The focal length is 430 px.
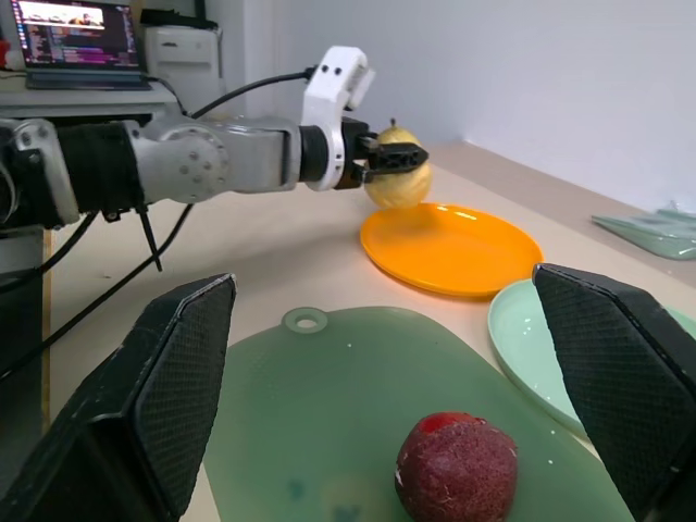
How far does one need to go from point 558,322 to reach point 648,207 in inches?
27.94

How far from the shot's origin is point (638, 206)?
0.667 m

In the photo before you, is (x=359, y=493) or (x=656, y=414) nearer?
(x=656, y=414)

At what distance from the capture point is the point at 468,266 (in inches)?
17.62

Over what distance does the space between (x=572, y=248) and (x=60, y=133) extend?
20.63 inches

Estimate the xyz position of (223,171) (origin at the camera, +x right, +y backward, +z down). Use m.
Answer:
(-0.086, -0.306, -0.063)

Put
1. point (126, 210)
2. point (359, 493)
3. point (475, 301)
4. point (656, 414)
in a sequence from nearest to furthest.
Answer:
point (656, 414)
point (359, 493)
point (126, 210)
point (475, 301)

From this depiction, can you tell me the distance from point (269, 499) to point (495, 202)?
52.5 centimetres

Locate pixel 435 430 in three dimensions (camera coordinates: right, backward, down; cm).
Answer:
(4.4, -20.9, 8.3)

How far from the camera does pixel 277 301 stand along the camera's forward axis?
37.6cm

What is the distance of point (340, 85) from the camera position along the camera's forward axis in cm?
34.7

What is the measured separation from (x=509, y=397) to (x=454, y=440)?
0.114 meters

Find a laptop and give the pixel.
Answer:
(76,33)

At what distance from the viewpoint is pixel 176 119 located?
0.292 meters

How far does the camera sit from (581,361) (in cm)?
8.2

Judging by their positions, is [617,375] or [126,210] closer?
[617,375]

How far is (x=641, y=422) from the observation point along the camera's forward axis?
66 millimetres

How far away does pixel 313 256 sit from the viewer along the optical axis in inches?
17.76
